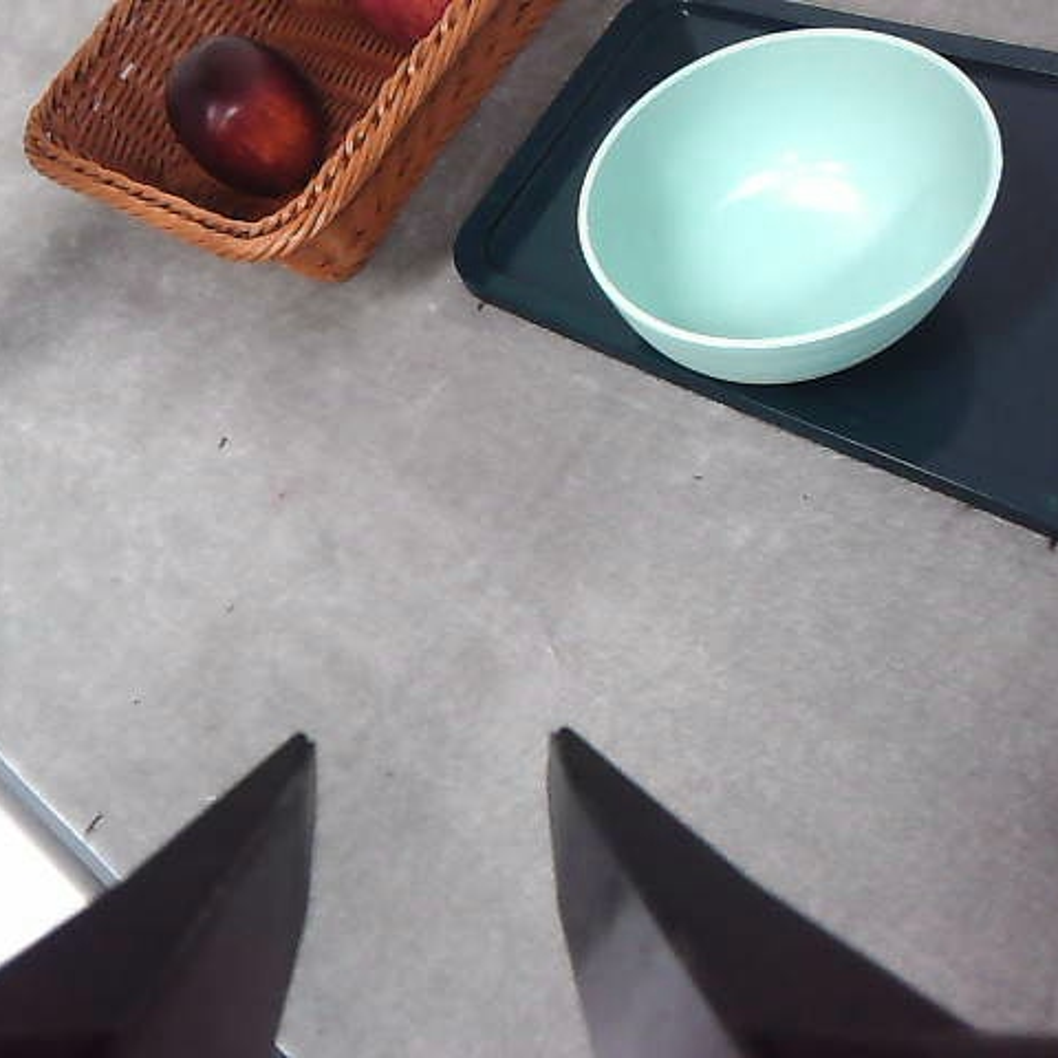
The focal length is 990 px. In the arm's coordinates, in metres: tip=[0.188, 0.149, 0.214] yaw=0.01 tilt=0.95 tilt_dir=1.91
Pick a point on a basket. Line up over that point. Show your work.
Basket: at (325, 210)
Where the gripper would land: (700, 945)
Offset right in the picture ≈ -0.093 m
Offset up in the picture ≈ 0.243 m
Picture right, in the arm's axes = (cos(yaw), sin(yaw)) = (cos(0.01), sin(0.01)) = (1.000, 0.010)
Picture up, in the arm's axes = (-sin(yaw), cos(yaw)) = (-0.010, 1.000)
Move = offset right × picture right + offset up × picture up = -0.093 × (1.000, 0.010) + 0.243 × (-0.010, 1.000) = (-0.095, 0.242) m
Target = tip + move = (0.188, 0.149) + (-0.095, 0.242) = (0.093, 0.391) m
Distance to move = √((-0.095)² + 0.242²) = 0.260 m
Lined up to begin with (within 0.02 m)? 0.260 ≥ 0.02, so no
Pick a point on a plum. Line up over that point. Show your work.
Plum: at (245, 113)
Where the gripper would land: (700, 945)
Offset right in the picture ≈ -0.136 m
Offset up in the picture ≈ 0.317 m
Picture right, in the arm's axes = (cos(yaw), sin(yaw)) = (cos(0.01), sin(0.01)) = (1.000, 0.010)
Picture up, in the arm's axes = (-sin(yaw), cos(yaw)) = (-0.010, 1.000)
Move = offset right × picture right + offset up × picture up = -0.136 × (1.000, 0.010) + 0.317 × (-0.010, 1.000) = (-0.139, 0.316) m
Target = tip + move = (0.188, 0.149) + (-0.139, 0.316) = (0.049, 0.465) m
Distance to move = √((-0.139)² + 0.316²) = 0.345 m
Lined up to begin with (within 0.02 m)? 0.345 ≥ 0.02, so no
